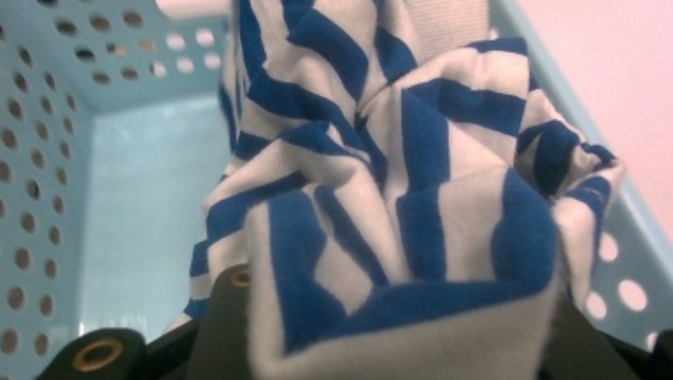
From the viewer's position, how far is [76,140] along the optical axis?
191mm

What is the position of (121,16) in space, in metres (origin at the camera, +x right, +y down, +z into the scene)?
(-0.102, -0.082, 0.177)

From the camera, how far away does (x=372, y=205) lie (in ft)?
0.271

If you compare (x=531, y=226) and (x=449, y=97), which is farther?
(x=449, y=97)

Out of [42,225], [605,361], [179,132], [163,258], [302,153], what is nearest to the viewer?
[605,361]

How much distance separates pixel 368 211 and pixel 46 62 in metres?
0.187

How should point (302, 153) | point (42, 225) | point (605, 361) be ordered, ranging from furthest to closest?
1. point (42, 225)
2. point (302, 153)
3. point (605, 361)

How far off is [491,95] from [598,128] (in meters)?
0.175

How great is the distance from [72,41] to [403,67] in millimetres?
170

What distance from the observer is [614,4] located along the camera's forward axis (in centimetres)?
27.8

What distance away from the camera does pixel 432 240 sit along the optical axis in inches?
2.98

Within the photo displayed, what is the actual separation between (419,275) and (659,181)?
216 millimetres

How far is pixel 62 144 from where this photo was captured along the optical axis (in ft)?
0.587

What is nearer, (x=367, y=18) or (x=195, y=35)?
(x=367, y=18)

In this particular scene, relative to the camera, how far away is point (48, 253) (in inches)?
6.18

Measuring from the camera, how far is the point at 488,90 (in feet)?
0.316

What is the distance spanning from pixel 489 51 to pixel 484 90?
1.0 centimetres

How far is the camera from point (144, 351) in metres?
0.062

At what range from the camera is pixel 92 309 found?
6.69 inches

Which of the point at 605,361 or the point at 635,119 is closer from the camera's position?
the point at 605,361

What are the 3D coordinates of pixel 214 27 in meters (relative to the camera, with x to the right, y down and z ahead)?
(-0.062, -0.083, 0.193)

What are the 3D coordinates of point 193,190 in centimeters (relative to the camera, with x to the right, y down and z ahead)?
(-7.5, 0.0, 19.7)

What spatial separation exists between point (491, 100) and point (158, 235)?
0.162 metres
